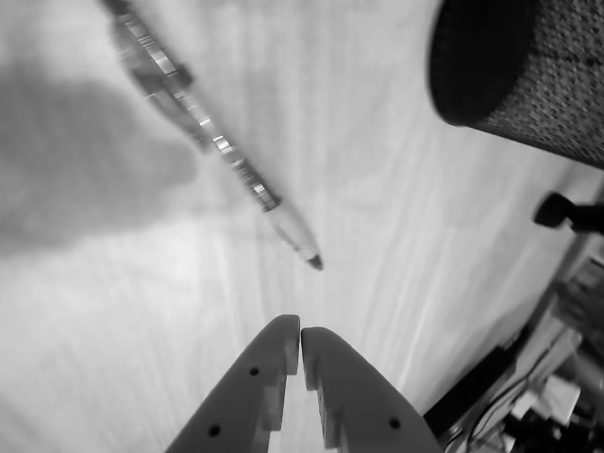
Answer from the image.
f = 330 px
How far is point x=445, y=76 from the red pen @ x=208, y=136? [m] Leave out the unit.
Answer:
0.169
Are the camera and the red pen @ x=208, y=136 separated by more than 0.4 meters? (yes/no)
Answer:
No
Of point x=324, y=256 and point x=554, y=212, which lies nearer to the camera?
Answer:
point x=324, y=256
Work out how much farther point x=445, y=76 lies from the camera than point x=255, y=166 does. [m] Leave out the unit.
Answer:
0.035
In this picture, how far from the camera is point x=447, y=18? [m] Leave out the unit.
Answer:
0.201
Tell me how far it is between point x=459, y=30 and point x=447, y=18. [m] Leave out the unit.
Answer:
0.010
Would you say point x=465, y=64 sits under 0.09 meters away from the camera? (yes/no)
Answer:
No
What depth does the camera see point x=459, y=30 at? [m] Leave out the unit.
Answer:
0.201
